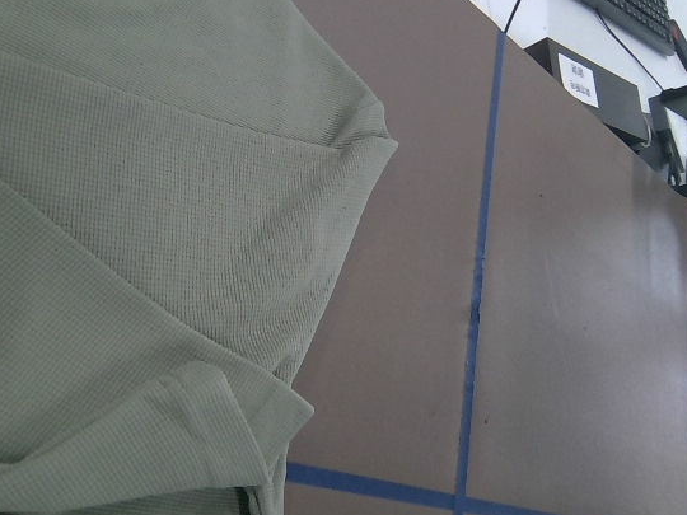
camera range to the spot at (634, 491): 54cm
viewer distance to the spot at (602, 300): 57cm
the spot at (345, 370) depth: 35cm
